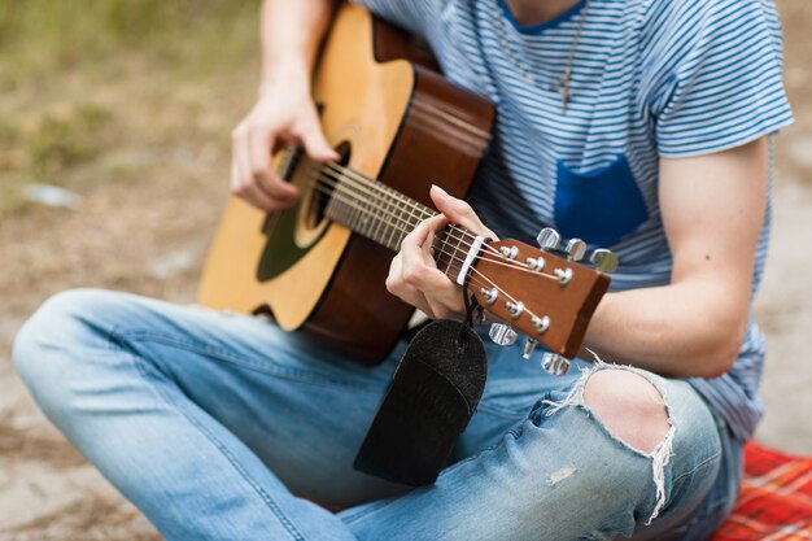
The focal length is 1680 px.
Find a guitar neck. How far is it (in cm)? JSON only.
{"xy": [391, 218], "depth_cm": 245.8}
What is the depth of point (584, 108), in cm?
247.1
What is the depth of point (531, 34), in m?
2.524
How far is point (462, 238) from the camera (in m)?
2.165
